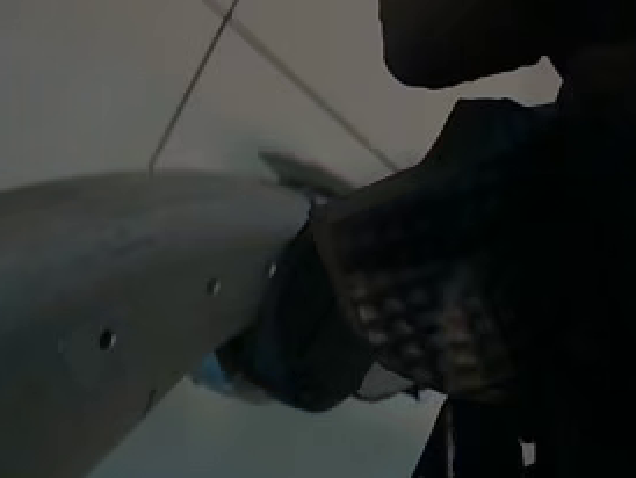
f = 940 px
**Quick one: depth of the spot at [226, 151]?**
roughly 788 mm

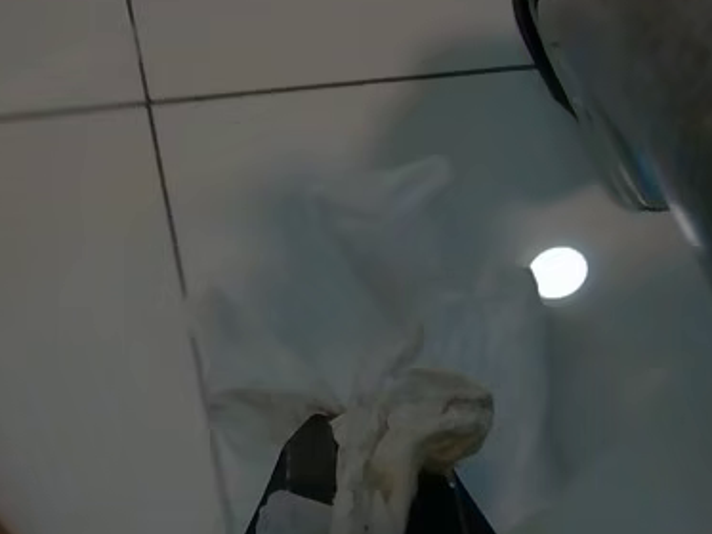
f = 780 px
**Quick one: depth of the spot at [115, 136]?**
roughly 661 mm

